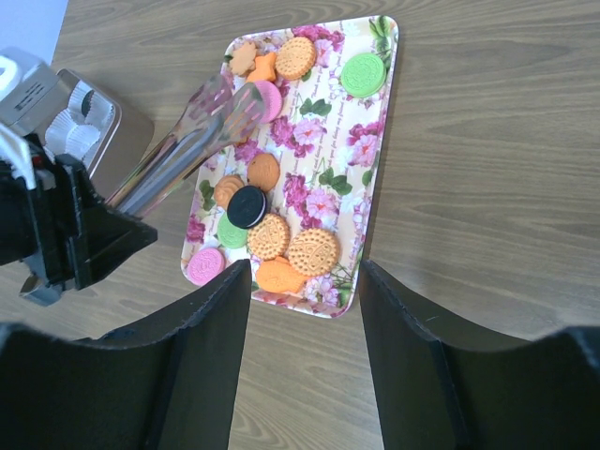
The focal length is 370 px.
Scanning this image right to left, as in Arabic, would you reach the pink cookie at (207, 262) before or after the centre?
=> After.
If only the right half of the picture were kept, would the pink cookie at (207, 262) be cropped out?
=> Yes.
